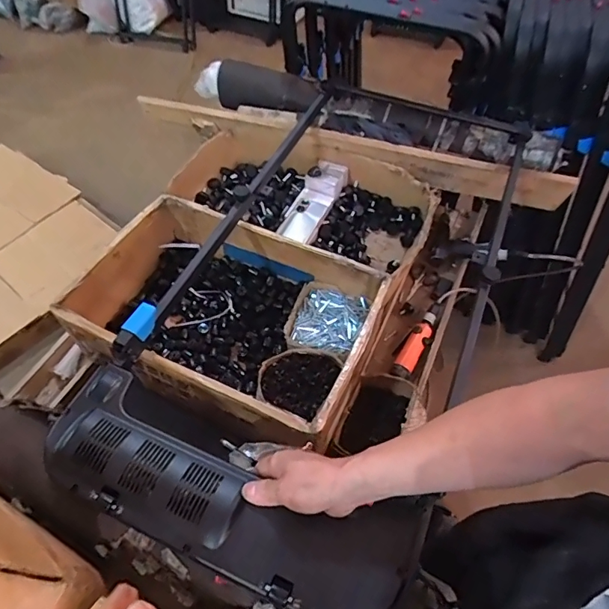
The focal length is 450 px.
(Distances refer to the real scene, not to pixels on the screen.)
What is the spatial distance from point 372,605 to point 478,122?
99.3 cm

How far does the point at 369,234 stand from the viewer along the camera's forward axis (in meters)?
1.112

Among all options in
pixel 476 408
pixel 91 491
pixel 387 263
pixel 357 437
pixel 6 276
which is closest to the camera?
pixel 476 408

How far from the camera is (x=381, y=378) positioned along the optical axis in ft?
2.831

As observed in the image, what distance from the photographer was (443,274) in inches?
43.78

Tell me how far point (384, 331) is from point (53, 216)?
1705 millimetres

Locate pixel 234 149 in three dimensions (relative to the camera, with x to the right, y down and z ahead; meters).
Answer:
(-0.187, -0.414, 1.201)

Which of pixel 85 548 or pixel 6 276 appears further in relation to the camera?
pixel 6 276

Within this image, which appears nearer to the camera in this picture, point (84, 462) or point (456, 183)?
point (84, 462)

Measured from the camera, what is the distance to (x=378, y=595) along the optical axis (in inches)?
19.49

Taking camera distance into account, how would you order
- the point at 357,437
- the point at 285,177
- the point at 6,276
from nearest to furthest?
the point at 357,437, the point at 285,177, the point at 6,276

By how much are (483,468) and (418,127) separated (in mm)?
908

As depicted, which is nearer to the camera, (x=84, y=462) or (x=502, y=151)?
(x=84, y=462)

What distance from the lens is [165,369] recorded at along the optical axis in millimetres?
725

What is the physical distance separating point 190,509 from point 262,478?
0.093m

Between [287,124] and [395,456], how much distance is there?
3.168ft

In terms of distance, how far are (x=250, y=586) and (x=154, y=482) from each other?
16.8 cm

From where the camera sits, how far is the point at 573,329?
168.9cm

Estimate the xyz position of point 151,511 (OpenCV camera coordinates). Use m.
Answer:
(-0.185, 0.250, 0.543)

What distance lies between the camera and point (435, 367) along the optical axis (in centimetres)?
161.1

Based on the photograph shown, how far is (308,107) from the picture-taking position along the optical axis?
1.131 m

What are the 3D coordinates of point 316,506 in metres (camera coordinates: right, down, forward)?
(0.014, 0.225, 0.502)

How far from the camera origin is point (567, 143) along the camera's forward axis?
108.4 centimetres
